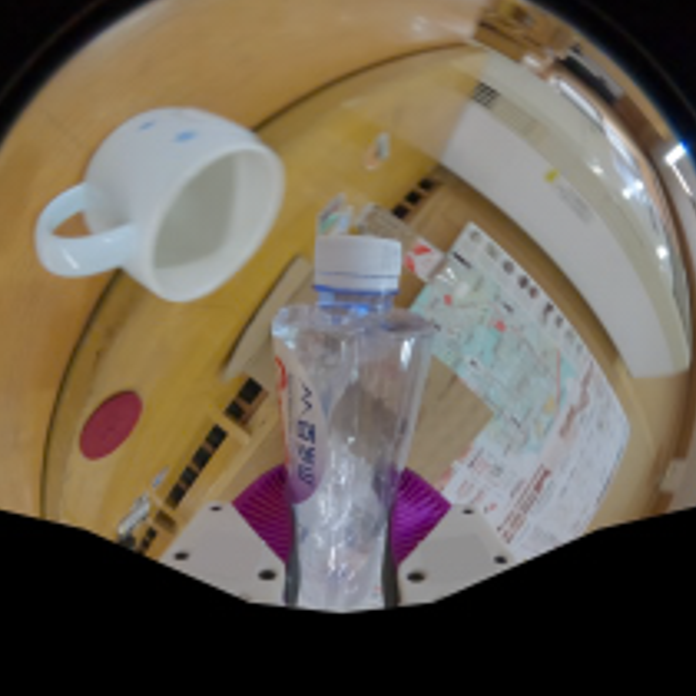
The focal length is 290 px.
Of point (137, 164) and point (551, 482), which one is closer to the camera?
point (137, 164)

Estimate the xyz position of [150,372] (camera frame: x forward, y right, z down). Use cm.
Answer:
(21.9, -17.9, 2.2)

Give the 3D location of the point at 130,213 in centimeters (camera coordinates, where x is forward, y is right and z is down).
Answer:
(7.2, -7.7, -4.8)

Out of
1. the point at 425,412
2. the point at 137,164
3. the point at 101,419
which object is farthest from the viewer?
the point at 425,412

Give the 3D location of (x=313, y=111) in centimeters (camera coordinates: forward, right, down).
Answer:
(18.7, -2.9, -20.7)

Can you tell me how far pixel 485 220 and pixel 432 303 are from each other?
0.340m

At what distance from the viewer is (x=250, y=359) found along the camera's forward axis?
465 millimetres

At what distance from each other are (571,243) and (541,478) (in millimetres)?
707

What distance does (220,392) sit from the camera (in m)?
0.468

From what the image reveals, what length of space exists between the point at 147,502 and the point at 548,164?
114.2cm

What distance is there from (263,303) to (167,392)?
0.555 feet

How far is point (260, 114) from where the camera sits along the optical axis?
0.559ft

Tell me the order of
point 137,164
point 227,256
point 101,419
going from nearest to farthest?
1. point 137,164
2. point 227,256
3. point 101,419

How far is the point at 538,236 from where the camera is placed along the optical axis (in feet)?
2.188

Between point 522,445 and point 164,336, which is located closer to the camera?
point 164,336

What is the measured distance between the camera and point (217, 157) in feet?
0.259

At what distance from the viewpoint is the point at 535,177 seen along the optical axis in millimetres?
504

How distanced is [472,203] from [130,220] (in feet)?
2.938

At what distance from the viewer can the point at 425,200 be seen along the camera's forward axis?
743 mm

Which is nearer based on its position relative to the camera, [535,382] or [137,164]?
[137,164]

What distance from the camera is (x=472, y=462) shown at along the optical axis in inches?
26.20

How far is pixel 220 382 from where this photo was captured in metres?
0.440

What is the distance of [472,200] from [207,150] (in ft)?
2.877
